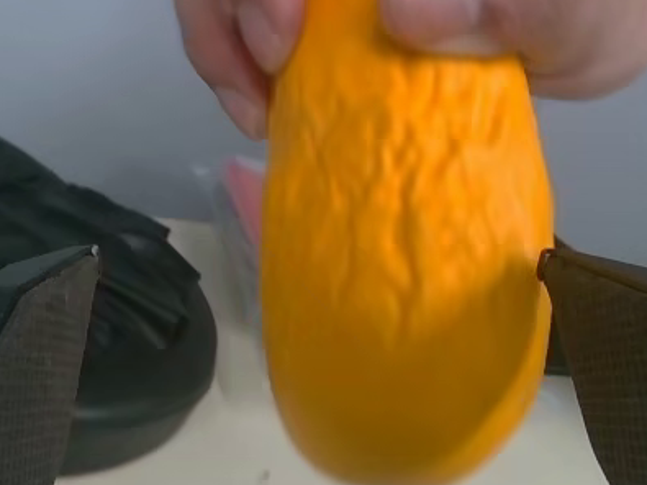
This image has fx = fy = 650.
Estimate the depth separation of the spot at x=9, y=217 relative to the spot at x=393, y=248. 0.243 meters
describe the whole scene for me A hand reaches in from the top holding a large, wrinkled orange object that looks like a papaya or similar fruit, between two dark gripper fingers at the left and right edges. Behind it is a pale surface with a black rounded object on the left and something pink in what looks like clear plastic. The background is a plain grey wall.
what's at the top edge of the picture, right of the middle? part of a person's hand
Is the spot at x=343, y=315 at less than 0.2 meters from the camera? yep
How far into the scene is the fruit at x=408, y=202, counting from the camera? 0.102 meters
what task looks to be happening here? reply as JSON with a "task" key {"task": "a hand is holding an object up between the gripper's fingers, possibly handing it over"}
